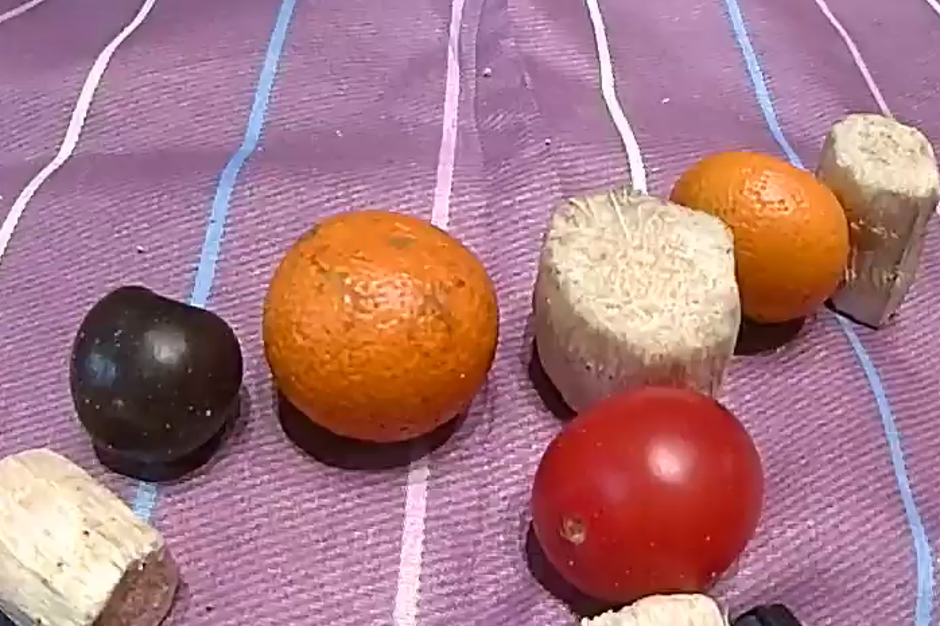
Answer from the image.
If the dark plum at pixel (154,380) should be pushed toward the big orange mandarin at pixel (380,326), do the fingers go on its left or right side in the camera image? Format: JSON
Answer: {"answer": "left"}
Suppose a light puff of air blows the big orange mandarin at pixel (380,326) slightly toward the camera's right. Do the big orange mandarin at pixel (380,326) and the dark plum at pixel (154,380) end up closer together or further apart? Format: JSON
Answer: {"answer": "further apart"}
